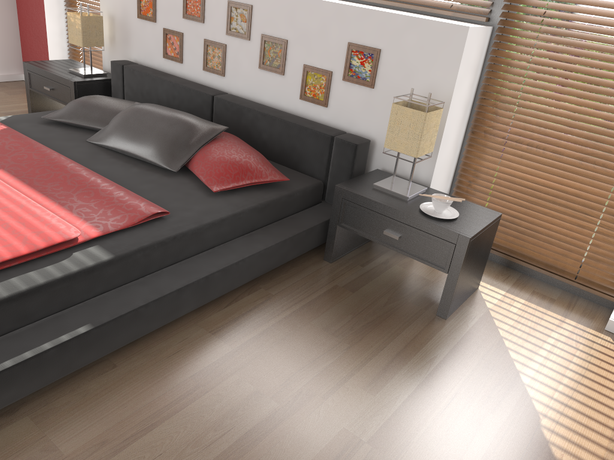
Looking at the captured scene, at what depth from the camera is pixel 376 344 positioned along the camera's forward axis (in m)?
2.20

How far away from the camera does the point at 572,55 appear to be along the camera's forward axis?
2.50 m

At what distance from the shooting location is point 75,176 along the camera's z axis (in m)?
2.47

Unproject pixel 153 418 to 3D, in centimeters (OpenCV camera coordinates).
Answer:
(-49, 61, 171)

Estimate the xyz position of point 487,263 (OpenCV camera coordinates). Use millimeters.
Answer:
(1011, 186, 2973)

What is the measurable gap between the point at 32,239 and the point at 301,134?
60.0 inches

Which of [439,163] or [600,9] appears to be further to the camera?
[439,163]

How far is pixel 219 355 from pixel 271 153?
1455mm

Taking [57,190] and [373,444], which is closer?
[373,444]

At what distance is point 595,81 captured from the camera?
2.42 meters

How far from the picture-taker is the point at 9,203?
2.13 metres

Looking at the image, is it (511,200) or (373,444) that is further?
(511,200)

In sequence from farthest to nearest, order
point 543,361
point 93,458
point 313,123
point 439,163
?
point 313,123
point 439,163
point 543,361
point 93,458

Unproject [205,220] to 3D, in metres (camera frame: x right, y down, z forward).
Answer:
(-0.45, -0.04, 2.33)

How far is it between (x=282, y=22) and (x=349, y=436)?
2.29 meters

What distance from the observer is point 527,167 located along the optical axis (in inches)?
106

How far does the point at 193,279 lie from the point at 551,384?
4.86 feet

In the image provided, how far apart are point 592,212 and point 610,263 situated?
0.27 metres

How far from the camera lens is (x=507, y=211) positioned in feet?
9.32

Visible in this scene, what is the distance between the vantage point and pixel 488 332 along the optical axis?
238cm

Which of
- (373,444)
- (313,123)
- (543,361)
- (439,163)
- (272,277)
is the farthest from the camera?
(313,123)

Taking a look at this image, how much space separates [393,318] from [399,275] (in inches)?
15.9

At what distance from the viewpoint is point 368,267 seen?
2.76 metres
